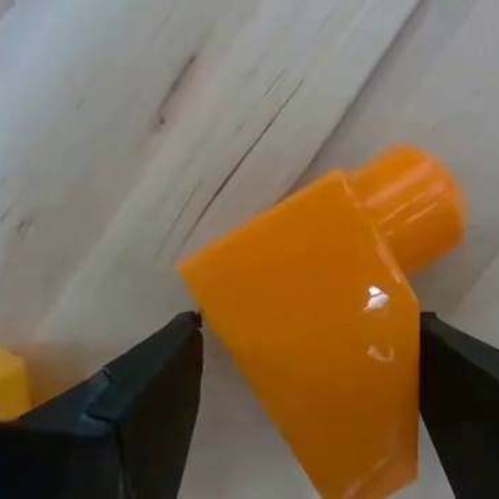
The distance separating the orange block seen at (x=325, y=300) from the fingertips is 0.9 inches.
